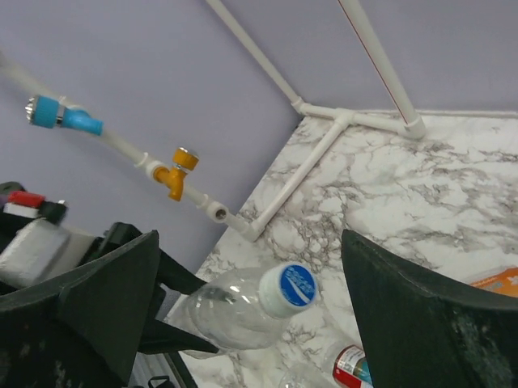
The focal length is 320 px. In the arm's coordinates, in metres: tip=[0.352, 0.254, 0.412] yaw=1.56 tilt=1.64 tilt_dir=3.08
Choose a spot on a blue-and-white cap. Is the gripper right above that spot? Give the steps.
Blue-and-white cap: pixel (288, 288)
Spot straight below the gripper: (313, 288)
Gap right in the image ≈ -0.010 m
Gap up in the image ≈ -0.001 m
Image right, in the arm's axes = (cos(yaw), sin(yaw)) = (cos(1.56), sin(1.56)) = (0.011, 1.000)
Image up, in the arm's axes = (-sin(yaw), cos(yaw)) = (-1.000, 0.011)
Move = gap right × image right + gap up × image up = -0.010 × (0.011, 1.000) + (-0.001) × (-1.000, 0.011) = (0.001, -0.010) m
Goal = tip + move = (0.352, 0.254) + (0.001, -0.010) = (0.353, 0.244) m
Distance to move = √(0.001² + (-0.010)²) = 0.010 m
Lined up (within 0.02 m)? 0.010 < 0.02, so yes
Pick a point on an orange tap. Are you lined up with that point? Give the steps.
Orange tap: pixel (171, 177)
Spot straight below the gripper: (313, 288)
Gap right in the image ≈ -0.232 m
Gap up in the image ≈ 0.284 m
Image right, in the arm's axes = (cos(yaw), sin(yaw)) = (cos(1.56), sin(1.56)) = (0.011, 1.000)
Image up, in the arm's axes = (-sin(yaw), cos(yaw)) = (-1.000, 0.011)
Move = gap right × image right + gap up × image up = -0.232 × (0.011, 1.000) + 0.284 × (-1.000, 0.011) = (-0.287, -0.229) m
Goal = tip + move = (0.352, 0.254) + (-0.287, -0.229) = (0.065, 0.025) m
Distance to move = √((-0.287)² + (-0.229)²) = 0.367 m
Lined up (within 0.02 m)? 0.367 ≥ 0.02, so no
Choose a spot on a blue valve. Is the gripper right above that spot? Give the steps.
Blue valve: pixel (45, 112)
Spot straight below the gripper: (313, 288)
Gap right in the image ≈ -0.247 m
Gap up in the image ≈ 0.248 m
Image right, in the arm's axes = (cos(yaw), sin(yaw)) = (cos(1.56), sin(1.56)) = (0.011, 1.000)
Image up, in the arm's axes = (-sin(yaw), cos(yaw)) = (-1.000, 0.011)
Move = gap right × image right + gap up × image up = -0.247 × (0.011, 1.000) + 0.248 × (-1.000, 0.011) = (-0.251, -0.244) m
Goal = tip + move = (0.352, 0.254) + (-0.251, -0.244) = (0.101, 0.010) m
Distance to move = √((-0.251)² + (-0.244)²) = 0.350 m
Lined up (within 0.02 m)? 0.350 ≥ 0.02, so no
